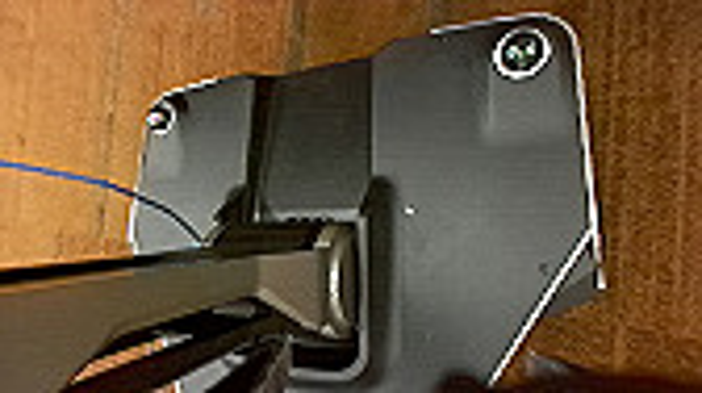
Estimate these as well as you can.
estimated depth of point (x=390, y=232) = 42.5 centimetres.
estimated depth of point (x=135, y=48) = 104.6 centimetres.
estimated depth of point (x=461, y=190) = 41.0 centimetres.
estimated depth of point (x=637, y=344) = 57.4 centimetres.
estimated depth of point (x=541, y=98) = 39.4 centimetres.
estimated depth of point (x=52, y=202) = 115.6 centimetres.
